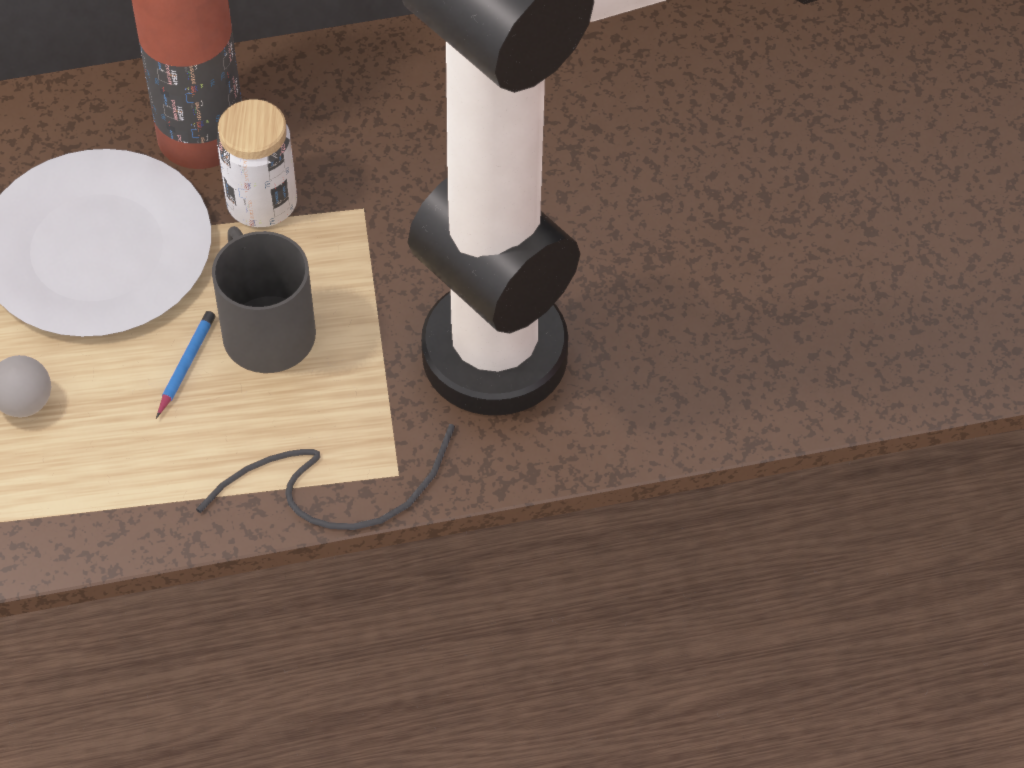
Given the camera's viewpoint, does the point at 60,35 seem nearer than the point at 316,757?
Yes

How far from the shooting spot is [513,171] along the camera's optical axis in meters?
2.156

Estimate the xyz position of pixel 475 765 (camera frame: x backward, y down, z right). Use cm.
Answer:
(-325.3, 47.4, -4.5)

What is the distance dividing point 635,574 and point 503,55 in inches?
59.50

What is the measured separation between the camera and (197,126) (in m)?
2.514

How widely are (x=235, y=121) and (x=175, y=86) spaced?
0.231 feet

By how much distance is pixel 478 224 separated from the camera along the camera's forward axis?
2.214 meters

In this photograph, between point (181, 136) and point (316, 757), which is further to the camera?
point (316, 757)

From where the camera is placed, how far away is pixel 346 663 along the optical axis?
10.928ft

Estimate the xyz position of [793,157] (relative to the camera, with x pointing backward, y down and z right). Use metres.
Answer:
(-2.576, -0.223, 0.277)

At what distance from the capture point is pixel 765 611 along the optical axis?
132.73 inches

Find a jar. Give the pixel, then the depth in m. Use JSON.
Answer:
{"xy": [256, 163], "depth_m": 2.442}

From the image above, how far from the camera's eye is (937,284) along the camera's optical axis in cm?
249.2

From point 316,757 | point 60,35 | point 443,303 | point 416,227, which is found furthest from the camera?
point 316,757

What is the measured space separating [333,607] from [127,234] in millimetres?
968

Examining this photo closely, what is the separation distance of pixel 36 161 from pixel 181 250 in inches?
7.55

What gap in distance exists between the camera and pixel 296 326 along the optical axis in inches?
94.29

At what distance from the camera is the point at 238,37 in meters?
2.839

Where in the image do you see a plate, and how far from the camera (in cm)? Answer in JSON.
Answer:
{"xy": [99, 242], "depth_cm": 251.4}
